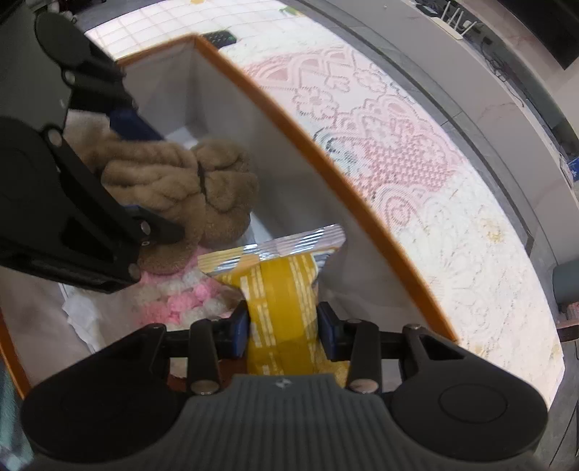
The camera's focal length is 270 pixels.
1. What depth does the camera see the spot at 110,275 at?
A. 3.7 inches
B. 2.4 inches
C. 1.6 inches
A
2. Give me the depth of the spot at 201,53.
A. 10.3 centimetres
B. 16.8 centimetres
B
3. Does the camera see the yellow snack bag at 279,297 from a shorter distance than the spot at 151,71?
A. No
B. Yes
B
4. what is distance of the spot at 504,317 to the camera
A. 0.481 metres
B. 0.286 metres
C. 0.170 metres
B
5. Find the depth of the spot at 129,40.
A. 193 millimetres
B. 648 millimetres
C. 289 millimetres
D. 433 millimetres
C
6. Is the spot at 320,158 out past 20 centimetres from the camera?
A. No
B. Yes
A
